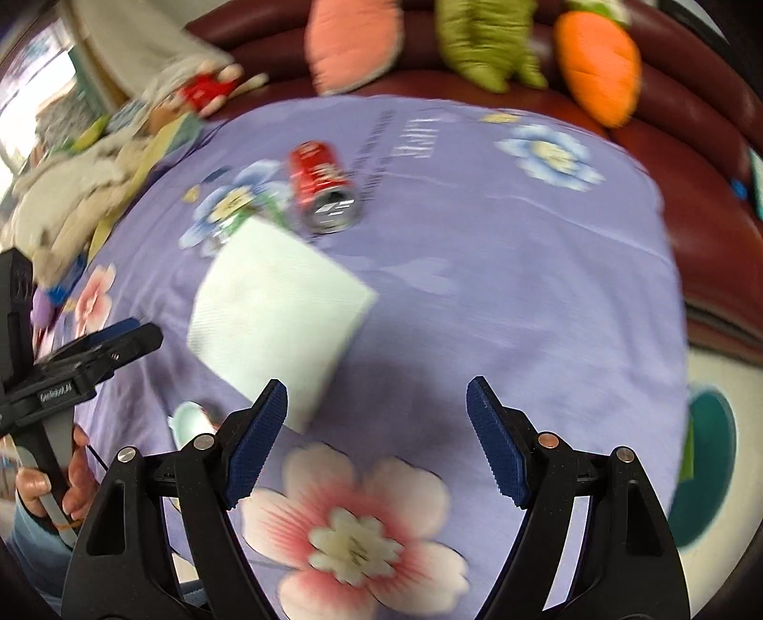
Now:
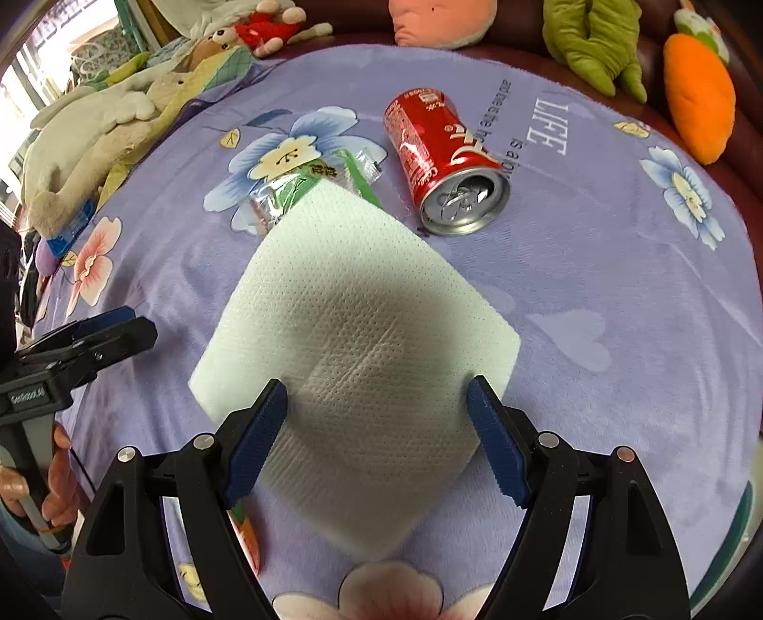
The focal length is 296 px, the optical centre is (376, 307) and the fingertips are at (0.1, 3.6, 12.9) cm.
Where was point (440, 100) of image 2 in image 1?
[314, 149]
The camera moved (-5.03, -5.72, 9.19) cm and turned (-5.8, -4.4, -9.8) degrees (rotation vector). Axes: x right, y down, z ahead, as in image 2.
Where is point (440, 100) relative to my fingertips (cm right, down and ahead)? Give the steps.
In image 1: (314, 149)
Lens distortion: too large to triangulate
Depth by eye ≈ 14.4 cm
Right of the camera ≈ 3.9 cm
Down from the camera ≈ -12.6 cm
From the fingertips = (right, down, depth) − fingertips = (3.9, -12.6, 14.4) − (0.1, 3.6, 12.9) = (3.8, -16.2, 1.5) cm
Between the fingers? no
